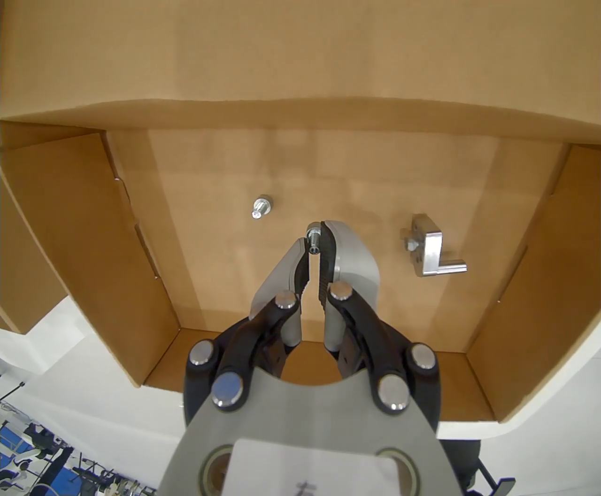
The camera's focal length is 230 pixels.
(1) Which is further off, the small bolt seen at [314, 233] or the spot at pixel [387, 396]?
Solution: small bolt seen at [314, 233]
